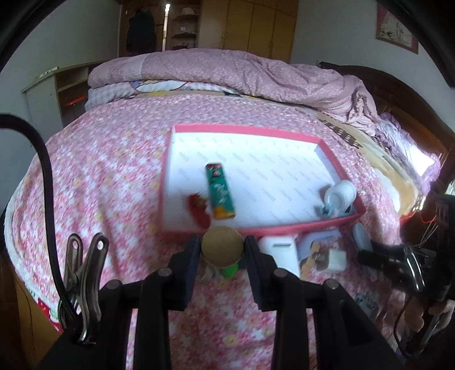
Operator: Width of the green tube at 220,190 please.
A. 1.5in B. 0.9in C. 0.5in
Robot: B.
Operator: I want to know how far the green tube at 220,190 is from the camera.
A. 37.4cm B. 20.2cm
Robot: B.
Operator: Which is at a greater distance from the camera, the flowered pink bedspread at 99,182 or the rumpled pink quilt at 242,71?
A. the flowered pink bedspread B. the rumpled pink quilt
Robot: B.
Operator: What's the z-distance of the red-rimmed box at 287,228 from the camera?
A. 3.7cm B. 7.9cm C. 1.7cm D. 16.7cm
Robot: D.
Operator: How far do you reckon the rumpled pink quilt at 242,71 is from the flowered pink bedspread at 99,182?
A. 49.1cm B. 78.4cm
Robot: B.
